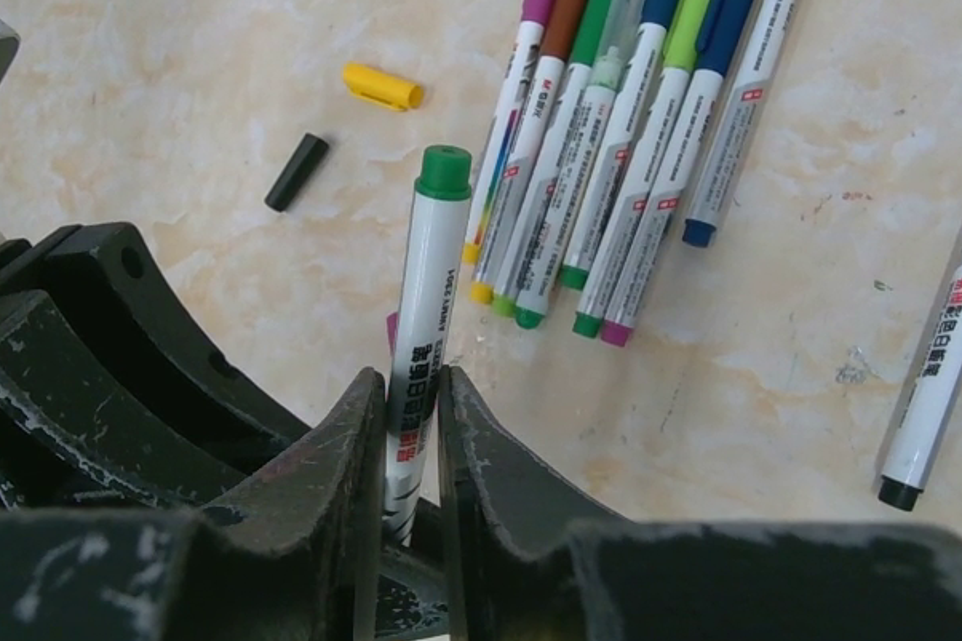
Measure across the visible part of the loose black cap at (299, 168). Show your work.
Physical span ≈ 4.2 cm
Opposite edges: (273, 210), (320, 137)
Apparent span = √((320 - 273)² + (210 - 137)²) = 87 px
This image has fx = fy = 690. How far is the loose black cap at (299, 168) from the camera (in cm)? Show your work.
Distance = focal length · physical span / apparent span = 690 · 4.2 / 87 = 33.3 cm
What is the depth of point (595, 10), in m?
0.261
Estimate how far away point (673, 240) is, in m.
0.244
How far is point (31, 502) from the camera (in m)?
0.123
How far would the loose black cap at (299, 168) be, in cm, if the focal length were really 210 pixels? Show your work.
Distance = focal length · physical span / apparent span = 210 · 4.2 / 87 = 10.1 cm
